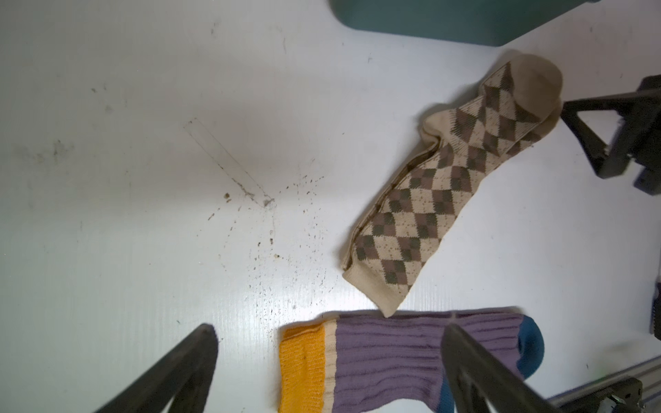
If the gripper slid straight sideways into the purple sock at <394, 361>, which side of the purple sock at <394, 361>, as the camera sees it, would not take the hit, left or right? Right.
Suppose the lens faces north horizontally: is the beige argyle sock at <447, 193> more to the east or west of the image centre? East.
